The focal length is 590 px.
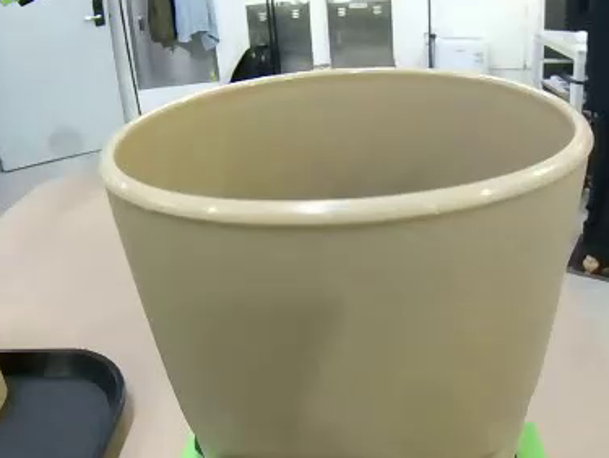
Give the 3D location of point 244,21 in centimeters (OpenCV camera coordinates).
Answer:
(-40.9, -136.8, 373.2)

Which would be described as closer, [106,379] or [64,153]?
[106,379]

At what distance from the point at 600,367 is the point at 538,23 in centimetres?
391.4

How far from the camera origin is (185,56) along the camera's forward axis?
3857 mm

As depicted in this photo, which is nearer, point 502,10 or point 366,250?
point 366,250

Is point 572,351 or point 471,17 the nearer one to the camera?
point 572,351

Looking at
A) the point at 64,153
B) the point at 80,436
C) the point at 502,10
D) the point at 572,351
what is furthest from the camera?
the point at 64,153

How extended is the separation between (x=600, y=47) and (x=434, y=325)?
199.2 cm

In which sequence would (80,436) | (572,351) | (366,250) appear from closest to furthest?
1. (366,250)
2. (80,436)
3. (572,351)

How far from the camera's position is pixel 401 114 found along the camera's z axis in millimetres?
126

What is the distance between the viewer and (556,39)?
2789mm

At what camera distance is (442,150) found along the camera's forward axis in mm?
122

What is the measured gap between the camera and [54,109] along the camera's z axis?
395.5 centimetres

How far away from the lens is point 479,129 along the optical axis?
0.375 ft

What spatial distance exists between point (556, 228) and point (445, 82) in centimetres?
5.6

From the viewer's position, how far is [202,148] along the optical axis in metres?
0.118

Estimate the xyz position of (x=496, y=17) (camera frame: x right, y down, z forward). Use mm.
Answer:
(1249, -1445, 3645)

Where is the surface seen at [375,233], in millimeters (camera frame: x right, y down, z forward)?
(7, 0, 61)

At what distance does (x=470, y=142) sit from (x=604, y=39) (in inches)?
75.17

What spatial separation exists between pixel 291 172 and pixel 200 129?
2.4cm

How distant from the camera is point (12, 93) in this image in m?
3.892

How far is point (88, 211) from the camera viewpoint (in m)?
0.635
